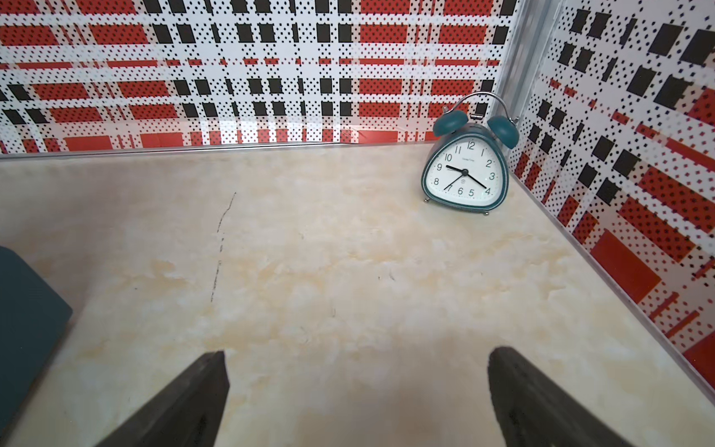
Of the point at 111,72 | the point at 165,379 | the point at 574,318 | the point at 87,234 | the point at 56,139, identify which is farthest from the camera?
the point at 56,139

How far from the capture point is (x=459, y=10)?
389mm

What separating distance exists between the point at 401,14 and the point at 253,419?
460mm

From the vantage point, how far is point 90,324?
0.730 ft

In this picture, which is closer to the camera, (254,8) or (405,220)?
(405,220)

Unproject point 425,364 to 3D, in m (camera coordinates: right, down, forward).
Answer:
(0.048, 0.094, 0.207)

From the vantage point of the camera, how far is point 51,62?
1.260 ft

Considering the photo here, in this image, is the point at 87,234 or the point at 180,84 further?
the point at 180,84

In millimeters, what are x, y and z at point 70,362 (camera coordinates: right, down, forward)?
(-204, 92, 201)

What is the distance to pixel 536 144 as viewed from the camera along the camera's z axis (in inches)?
16.45

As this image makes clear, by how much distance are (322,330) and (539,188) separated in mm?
374

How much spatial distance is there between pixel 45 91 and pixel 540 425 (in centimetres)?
65.1

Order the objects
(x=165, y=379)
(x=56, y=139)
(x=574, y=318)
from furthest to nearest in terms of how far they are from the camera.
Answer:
(x=56, y=139) > (x=574, y=318) > (x=165, y=379)

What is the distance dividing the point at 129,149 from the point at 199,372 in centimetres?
54.0

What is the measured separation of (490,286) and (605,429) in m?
0.203

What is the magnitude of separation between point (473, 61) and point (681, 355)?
1.313ft

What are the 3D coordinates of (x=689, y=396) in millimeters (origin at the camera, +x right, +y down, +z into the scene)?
(222, 108, 196)

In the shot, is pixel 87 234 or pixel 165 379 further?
pixel 87 234

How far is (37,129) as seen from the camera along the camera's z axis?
43.6cm

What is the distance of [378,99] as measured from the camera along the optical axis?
45.9 centimetres

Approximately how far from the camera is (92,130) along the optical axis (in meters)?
0.448

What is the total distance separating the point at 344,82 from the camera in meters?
0.441

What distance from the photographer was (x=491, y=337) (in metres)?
0.223
